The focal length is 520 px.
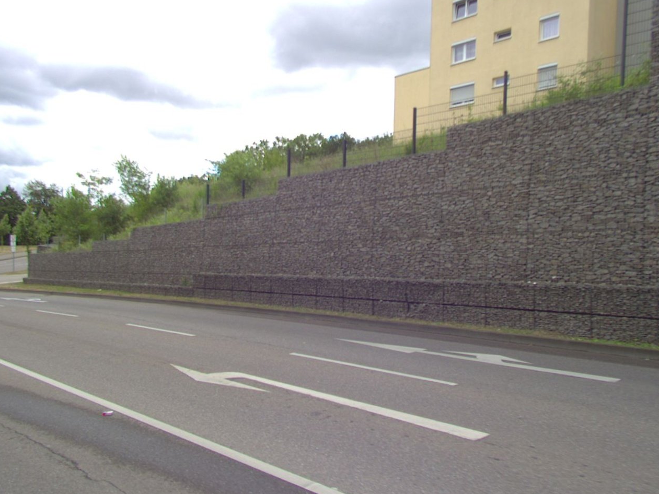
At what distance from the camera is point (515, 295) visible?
33.5 feet

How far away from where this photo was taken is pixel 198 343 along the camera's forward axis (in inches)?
393

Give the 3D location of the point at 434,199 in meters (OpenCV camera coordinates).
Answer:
(2.39, -1.05, 12.09)

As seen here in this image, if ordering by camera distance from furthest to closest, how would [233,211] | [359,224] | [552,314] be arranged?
[233,211], [359,224], [552,314]

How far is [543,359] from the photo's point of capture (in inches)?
321

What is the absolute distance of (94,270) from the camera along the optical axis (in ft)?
81.9

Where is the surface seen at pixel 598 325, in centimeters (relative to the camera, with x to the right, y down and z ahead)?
(463, 133, 916)

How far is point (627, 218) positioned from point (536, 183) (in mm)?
1798

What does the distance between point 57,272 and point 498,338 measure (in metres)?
25.8

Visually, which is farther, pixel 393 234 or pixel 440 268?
pixel 393 234

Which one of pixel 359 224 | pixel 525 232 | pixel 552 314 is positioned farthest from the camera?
pixel 359 224

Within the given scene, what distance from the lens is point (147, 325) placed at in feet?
43.5

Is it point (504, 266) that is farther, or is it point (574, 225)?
point (504, 266)

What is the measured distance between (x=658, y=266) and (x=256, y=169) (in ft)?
57.3

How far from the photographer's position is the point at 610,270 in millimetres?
9317

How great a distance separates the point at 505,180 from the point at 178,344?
7.28 metres

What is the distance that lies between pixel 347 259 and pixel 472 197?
12.4ft

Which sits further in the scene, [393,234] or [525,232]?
[393,234]

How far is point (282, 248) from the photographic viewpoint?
51.6 feet

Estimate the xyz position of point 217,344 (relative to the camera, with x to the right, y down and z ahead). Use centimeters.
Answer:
(-215, 182, 985)

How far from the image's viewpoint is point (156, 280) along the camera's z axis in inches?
824

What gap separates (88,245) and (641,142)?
91.8ft

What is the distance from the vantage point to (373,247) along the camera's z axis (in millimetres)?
13225
